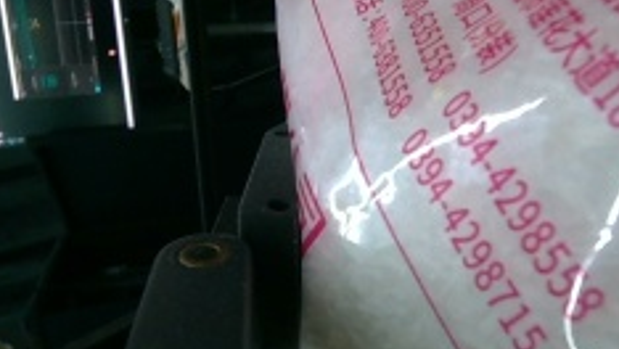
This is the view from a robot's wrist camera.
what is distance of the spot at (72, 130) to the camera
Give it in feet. about 5.4 ft
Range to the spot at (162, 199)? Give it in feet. about 5.8 ft
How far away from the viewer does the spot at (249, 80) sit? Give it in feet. about 5.5 ft
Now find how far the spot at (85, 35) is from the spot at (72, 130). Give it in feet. about 0.9 ft
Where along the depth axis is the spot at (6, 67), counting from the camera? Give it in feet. about 5.2 ft
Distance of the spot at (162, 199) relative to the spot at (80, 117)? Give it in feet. about 1.1 ft
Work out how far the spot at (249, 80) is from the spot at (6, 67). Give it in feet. about 2.1 ft
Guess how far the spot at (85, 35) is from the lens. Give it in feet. about 5.2 ft
